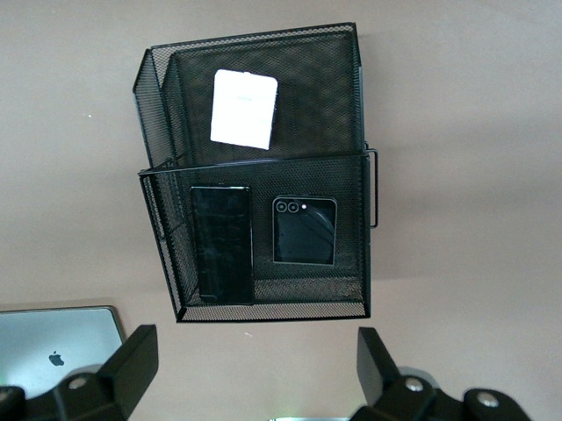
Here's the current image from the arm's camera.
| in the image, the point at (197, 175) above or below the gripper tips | above |
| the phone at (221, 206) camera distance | 0.386 m |
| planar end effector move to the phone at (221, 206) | left 0.057 m, then up 0.040 m |
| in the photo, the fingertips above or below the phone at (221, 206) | below |
